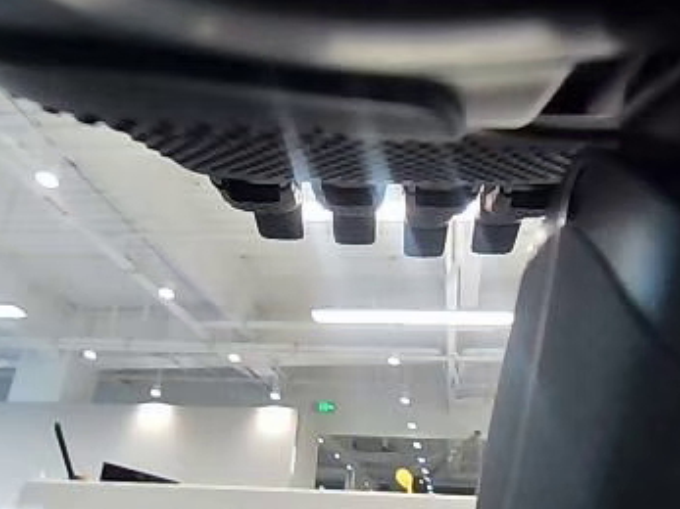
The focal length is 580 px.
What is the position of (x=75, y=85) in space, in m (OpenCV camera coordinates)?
(-0.024, -0.015, 0.057)

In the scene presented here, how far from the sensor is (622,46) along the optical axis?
0.152ft

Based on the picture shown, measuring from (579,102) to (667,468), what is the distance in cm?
3.3

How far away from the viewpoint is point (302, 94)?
0.056 meters

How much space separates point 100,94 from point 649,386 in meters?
0.056

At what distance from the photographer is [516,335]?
6.2 cm

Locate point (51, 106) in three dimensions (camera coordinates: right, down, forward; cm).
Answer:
(-2.8, -1.4, 6.1)

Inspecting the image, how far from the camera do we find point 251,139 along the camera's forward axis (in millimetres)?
70

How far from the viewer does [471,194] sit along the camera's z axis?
0.103 m

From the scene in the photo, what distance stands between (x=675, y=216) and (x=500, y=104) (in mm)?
19

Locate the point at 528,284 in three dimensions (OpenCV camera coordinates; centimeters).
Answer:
(2.1, 0.3, 6.2)

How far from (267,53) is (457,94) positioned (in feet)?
0.056

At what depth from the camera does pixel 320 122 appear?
0.203 feet

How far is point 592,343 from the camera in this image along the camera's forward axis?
0.162 feet

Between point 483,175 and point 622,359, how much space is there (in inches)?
1.28

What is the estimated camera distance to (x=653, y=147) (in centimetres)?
5.1

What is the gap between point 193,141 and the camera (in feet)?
0.236

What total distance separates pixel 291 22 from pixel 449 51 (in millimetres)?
13
